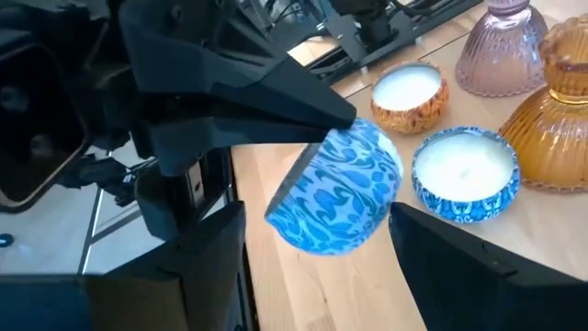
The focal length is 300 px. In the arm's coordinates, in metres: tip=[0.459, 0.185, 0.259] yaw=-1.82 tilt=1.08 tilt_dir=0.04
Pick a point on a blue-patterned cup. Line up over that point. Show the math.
Blue-patterned cup: pixel (335, 194)
Going straight down, the gripper lands at: (321, 214)
Gap right in the image ~ 0.009 m
Gap up in the image ~ 0.001 m
Image right, in the arm's axes = (cos(yaw), sin(yaw)) = (cos(-1.82), sin(-1.82)) = (-0.247, -0.969)
Image up, in the arm's axes = (-sin(yaw), cos(yaw)) = (0.969, -0.247)
Move = gap right * image right + gap up * image up = 0.009 * (-0.247, -0.969) + 0.001 * (0.969, -0.247) = (-0.001, -0.009) m
New position = tip + move = (0.459, 0.185) + (-0.001, -0.009) = (0.458, 0.176) m
Distance to move = sqrt((-0.001)**2 + (-0.009)**2) = 0.009 m
Already lined up (within 0.02 m)? 0.009 < 0.02, so yes
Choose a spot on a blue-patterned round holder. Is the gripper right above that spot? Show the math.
Blue-patterned round holder: pixel (472, 211)
Going straight down, the gripper lands at: (321, 214)
Gap right in the image ~ 0.057 m
Gap up in the image ~ 0.033 m
Image right, in the arm's axes = (cos(yaw), sin(yaw)) = (cos(-1.82), sin(-1.82)) = (-0.247, -0.969)
Image up, in the arm's axes = (-sin(yaw), cos(yaw)) = (0.969, -0.247)
Move = gap right * image right + gap up * image up = 0.057 * (-0.247, -0.969) + 0.033 * (0.969, -0.247) = (0.018, -0.063) m
New position = tip + move = (0.459, 0.185) + (0.018, -0.063) = (0.477, 0.122) m
Distance to move = sqrt(0.018**2 + (-0.063)**2) = 0.066 m
Lined up (within 0.02 m)? 0.066 >= 0.02, so no
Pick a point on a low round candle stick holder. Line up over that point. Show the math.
Low round candle stick holder: pixel (466, 171)
Going straight down, the gripper lands at: (321, 214)
Gap right in the image ~ 0.062 m
Gap up in the image ~ 0.060 m
Image right, in the arm's axes = (cos(yaw), sin(yaw)) = (cos(-1.82), sin(-1.82)) = (-0.247, -0.969)
Image up, in the arm's axes = (-sin(yaw), cos(yaw)) = (0.969, -0.247)
Move = gap right * image right + gap up * image up = 0.062 * (-0.247, -0.969) + 0.060 * (0.969, -0.247) = (0.043, -0.075) m
New position = tip + move = (0.459, 0.185) + (0.043, -0.075) = (0.502, 0.110) m
Distance to move = sqrt(0.043**2 + (-0.075)**2) = 0.086 m
Already lined up (within 0.02 m)? 0.086 >= 0.02, so no
